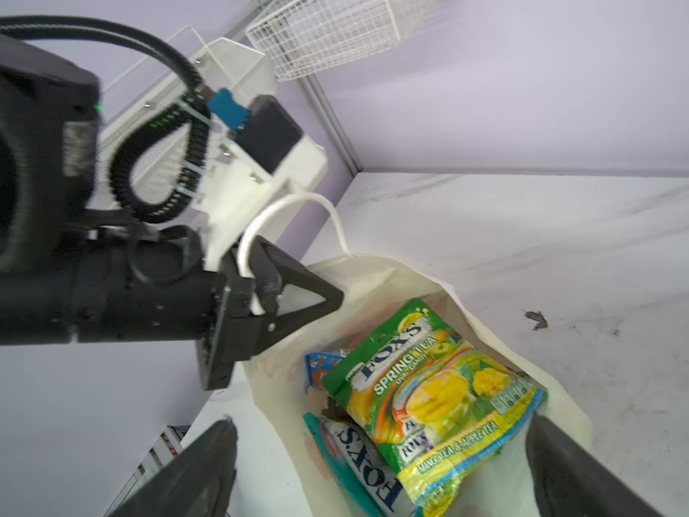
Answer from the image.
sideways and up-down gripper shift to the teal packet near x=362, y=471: Left 1 centimetre / down 18 centimetres.
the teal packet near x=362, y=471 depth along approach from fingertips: 9 centimetres.
